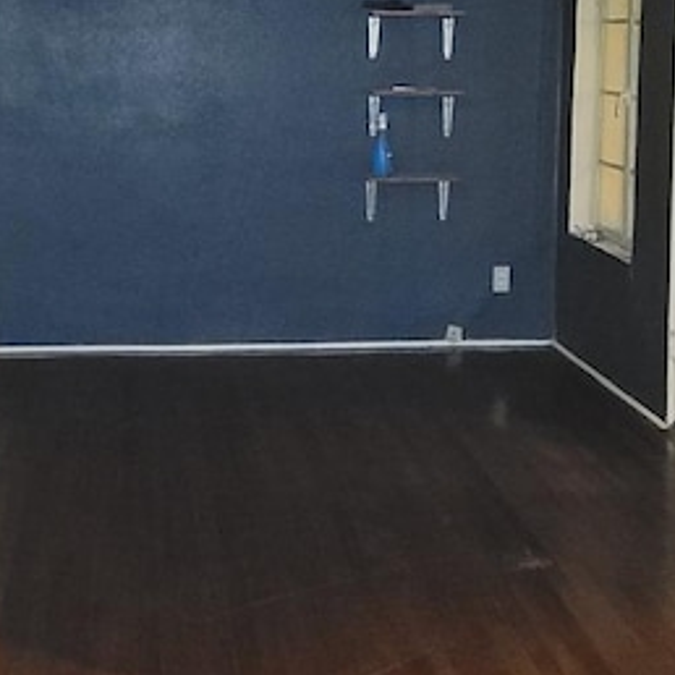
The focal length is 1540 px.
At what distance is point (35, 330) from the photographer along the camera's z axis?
6.98 metres

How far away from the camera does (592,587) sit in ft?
14.2

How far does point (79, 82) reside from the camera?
6764 mm

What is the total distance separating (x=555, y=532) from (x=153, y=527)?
1.22 m

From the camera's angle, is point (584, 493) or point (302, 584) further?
point (584, 493)

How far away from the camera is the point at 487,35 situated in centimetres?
692

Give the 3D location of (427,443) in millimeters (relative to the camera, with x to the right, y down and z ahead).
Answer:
(327, 380, 5672)

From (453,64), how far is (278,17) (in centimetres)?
83

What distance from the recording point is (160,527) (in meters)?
4.76

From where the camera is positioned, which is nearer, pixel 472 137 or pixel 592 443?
pixel 592 443

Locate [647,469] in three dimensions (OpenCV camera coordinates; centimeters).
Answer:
(107, 45, 539)

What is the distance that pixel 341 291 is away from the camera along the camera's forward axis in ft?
23.2

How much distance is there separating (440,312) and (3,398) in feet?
6.82

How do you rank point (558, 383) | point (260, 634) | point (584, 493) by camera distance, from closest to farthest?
point (260, 634) < point (584, 493) < point (558, 383)

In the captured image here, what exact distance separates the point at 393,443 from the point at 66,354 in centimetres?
194

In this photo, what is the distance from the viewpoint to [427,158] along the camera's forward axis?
23.0 ft

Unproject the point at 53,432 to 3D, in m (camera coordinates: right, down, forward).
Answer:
(-1.06, 0.35, 5.76)

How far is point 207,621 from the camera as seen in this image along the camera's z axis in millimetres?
4050

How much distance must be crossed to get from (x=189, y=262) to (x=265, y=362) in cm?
58

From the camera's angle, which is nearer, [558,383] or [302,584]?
[302,584]

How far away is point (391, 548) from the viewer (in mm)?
4592

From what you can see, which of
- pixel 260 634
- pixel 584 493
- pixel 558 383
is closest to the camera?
pixel 260 634

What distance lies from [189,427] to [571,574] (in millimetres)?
1899
